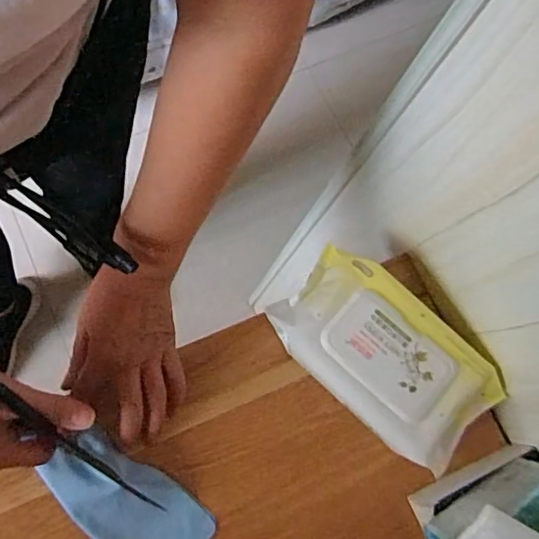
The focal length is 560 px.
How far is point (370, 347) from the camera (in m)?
0.425
